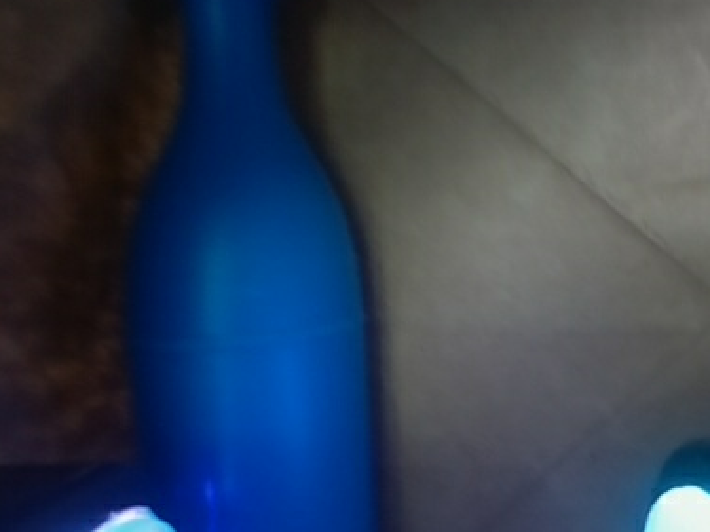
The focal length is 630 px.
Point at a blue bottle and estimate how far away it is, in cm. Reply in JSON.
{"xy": [245, 318], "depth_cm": 8.2}
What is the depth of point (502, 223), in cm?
9.2
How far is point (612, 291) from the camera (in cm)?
8.8
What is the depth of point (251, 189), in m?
0.084
